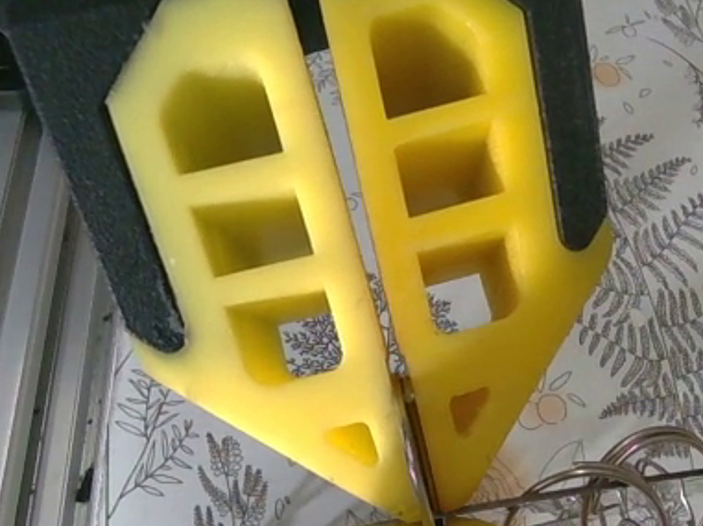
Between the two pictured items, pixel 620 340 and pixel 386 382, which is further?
pixel 620 340

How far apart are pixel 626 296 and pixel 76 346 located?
194 millimetres

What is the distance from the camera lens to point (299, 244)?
0.082 m

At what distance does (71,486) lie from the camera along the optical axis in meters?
0.232

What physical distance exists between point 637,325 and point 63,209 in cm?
21.5

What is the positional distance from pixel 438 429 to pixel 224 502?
16.2cm

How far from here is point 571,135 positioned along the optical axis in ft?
0.241

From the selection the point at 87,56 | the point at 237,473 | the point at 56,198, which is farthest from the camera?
the point at 56,198

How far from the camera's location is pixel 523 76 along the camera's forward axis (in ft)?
0.236

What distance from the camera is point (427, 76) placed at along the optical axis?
0.079m

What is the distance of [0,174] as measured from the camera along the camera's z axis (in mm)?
286

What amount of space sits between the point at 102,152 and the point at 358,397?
0.118ft

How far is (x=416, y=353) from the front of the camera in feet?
0.256

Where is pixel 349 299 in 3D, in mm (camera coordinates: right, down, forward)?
(0, 4, 76)

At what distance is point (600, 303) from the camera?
25.3 centimetres

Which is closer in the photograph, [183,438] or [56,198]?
[183,438]

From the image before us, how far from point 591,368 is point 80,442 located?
17.1 cm

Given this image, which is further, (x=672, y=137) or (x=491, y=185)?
(x=672, y=137)

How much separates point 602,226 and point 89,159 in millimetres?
53

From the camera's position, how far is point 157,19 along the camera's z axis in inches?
2.80

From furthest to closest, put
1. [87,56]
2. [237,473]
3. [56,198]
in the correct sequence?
[56,198], [237,473], [87,56]

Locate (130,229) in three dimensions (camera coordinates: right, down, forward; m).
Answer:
(-0.022, -0.003, 0.075)

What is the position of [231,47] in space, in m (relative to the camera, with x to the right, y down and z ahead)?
(-0.011, -0.021, 0.071)
